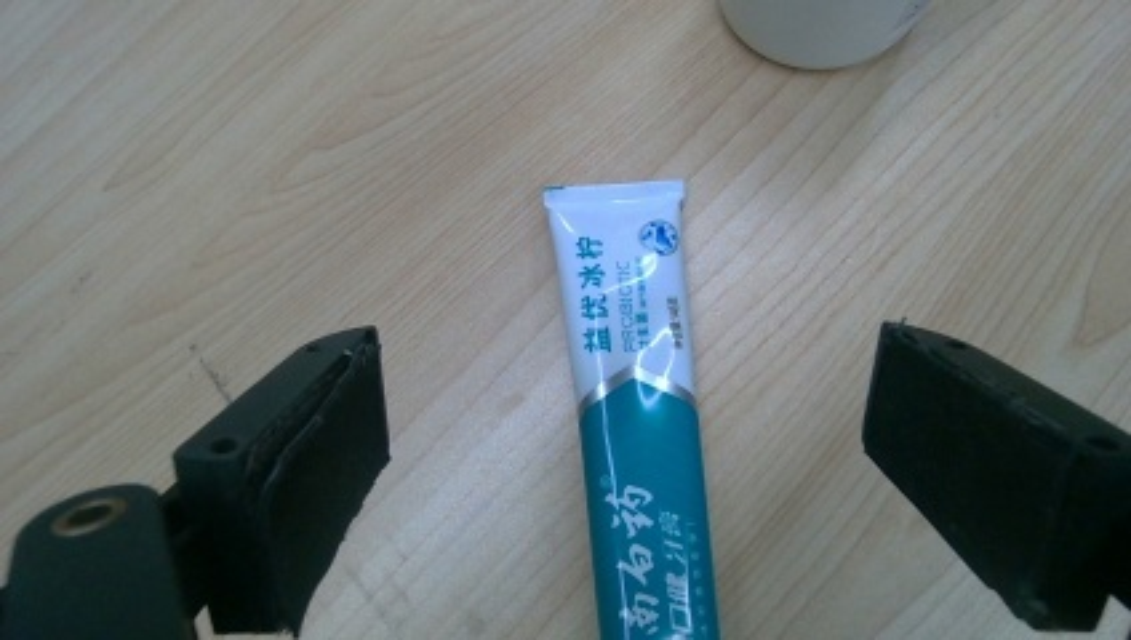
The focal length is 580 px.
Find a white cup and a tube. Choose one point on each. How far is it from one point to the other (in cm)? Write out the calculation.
White cup: at (814, 33), depth: about 18.1 cm
Tube: at (614, 220), depth: about 18.4 cm
Gap in the image plane: about 8.6 cm
Depth gap = 18.4 - 18.1 = 0.3 cm
Straight-line distance = sqrt(gap in the image plane^2 + depth gap^2) = sqrt(8.6^2 + 0.3^2) = 8.6 cm
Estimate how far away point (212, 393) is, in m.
0.203
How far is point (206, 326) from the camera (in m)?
0.209
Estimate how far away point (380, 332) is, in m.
0.199
